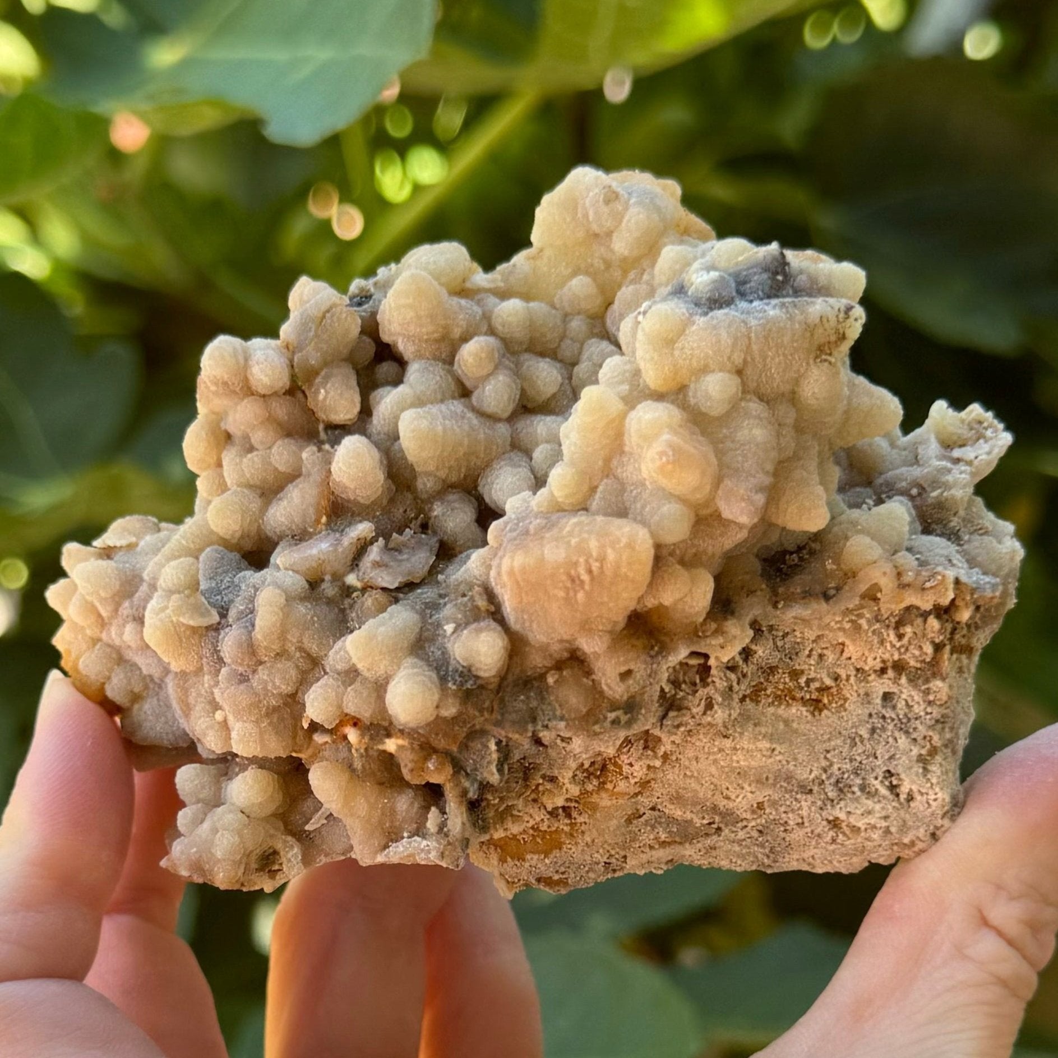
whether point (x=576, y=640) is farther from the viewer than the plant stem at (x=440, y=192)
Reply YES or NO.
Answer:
NO
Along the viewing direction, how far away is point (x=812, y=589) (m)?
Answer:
0.249 metres
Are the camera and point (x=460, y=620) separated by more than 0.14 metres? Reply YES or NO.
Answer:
YES
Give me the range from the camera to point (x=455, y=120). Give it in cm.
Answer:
41.8 centimetres
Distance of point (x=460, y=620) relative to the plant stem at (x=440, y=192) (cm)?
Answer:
15.3 centimetres
